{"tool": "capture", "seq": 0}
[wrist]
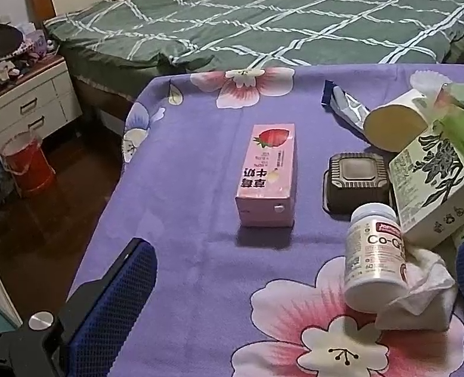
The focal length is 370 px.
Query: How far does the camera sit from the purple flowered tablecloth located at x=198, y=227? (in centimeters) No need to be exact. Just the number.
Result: 37
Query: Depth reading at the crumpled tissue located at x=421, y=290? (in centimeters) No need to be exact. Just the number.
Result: 22
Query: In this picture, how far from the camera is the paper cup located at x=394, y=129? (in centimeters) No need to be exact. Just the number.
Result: 37
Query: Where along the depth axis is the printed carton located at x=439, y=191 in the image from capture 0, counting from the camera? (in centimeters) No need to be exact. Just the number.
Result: 25
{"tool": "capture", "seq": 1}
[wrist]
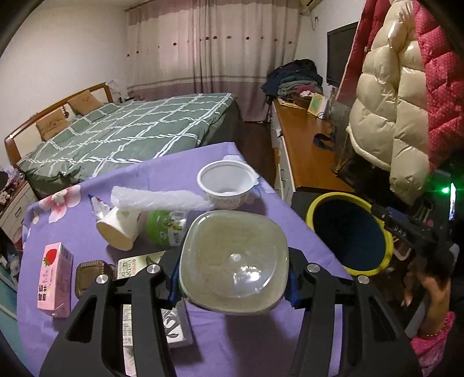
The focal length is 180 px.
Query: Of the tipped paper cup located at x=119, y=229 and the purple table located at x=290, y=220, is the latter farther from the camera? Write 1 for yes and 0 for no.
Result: 1
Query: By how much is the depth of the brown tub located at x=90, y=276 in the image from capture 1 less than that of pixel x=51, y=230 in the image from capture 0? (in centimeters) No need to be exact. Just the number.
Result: 137
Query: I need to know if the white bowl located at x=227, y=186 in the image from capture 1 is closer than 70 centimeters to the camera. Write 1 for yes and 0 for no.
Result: 1
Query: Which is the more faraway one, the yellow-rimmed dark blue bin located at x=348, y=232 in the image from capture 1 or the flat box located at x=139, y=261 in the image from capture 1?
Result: yellow-rimmed dark blue bin
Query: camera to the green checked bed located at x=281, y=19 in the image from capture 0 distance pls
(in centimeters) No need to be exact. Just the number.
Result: 147
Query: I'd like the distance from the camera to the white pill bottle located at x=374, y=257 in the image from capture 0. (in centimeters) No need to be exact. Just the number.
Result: 25
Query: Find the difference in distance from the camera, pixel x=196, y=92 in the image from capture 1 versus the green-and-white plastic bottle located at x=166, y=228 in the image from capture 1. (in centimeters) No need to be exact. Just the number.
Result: 241
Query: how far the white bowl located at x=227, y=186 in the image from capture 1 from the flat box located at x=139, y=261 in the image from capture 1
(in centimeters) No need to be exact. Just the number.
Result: 20
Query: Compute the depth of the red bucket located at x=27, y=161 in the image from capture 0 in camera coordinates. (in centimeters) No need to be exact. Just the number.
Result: 164
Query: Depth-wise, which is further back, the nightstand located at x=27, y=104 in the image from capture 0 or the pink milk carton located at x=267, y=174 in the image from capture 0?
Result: nightstand
